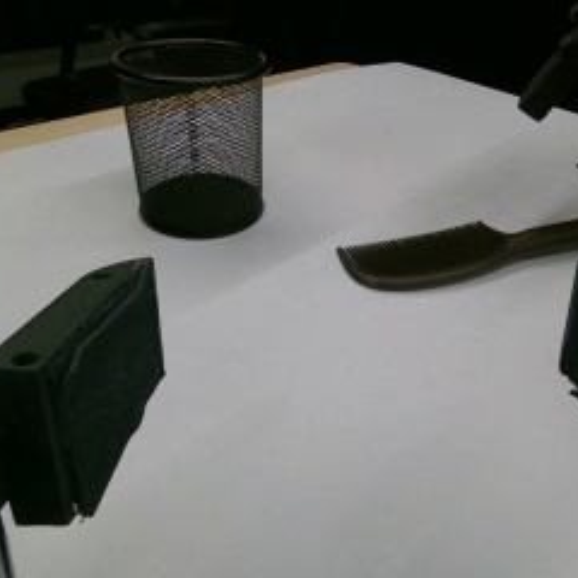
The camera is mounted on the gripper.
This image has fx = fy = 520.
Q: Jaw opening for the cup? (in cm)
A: The cup has a width of 7.5 centimetres.
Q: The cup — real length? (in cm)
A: The actual length of the cup is close to 12.5 centimetres.
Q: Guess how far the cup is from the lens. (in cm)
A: The depth of the cup is 29.0 centimetres.
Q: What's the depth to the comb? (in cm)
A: Relative to the camera, the comb sits at a depth of 32.8 centimetres.
